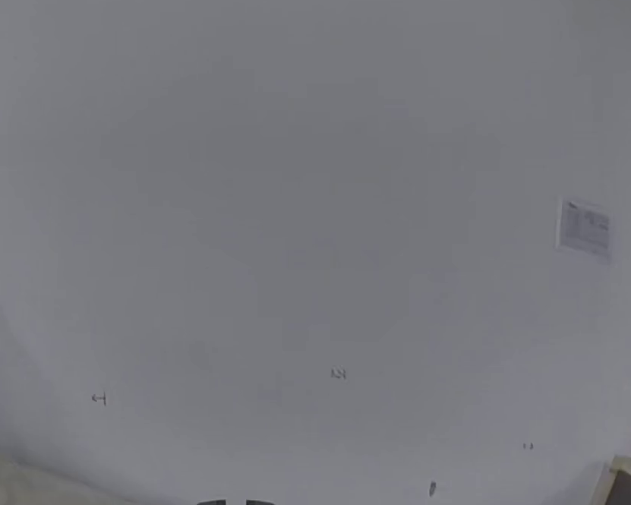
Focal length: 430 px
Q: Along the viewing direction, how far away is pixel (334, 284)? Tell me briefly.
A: Relative to the camera, pixel (334, 284) sits at a depth of 1089 millimetres.
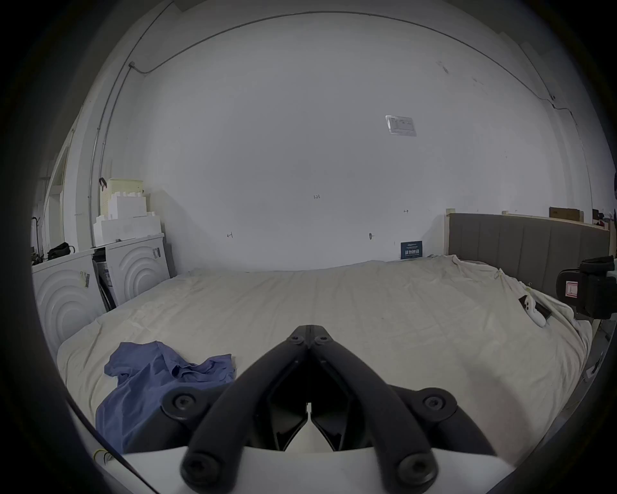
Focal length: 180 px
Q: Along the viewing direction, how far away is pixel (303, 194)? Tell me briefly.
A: Relative to the camera, pixel (303, 194) sits at a depth of 1149 millimetres.
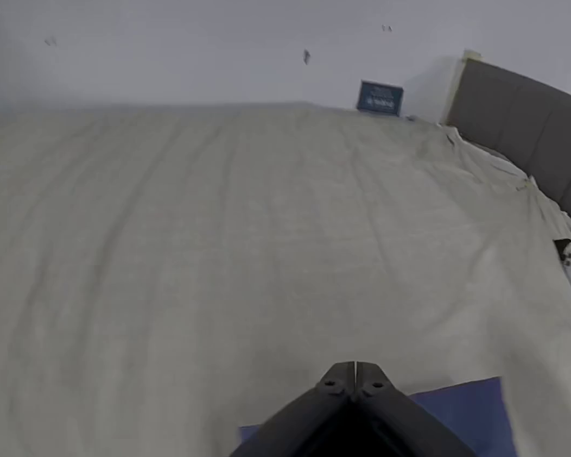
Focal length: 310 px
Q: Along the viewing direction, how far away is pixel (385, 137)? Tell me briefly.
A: Relative to the camera, pixel (385, 137) sits at a depth of 805 millimetres.
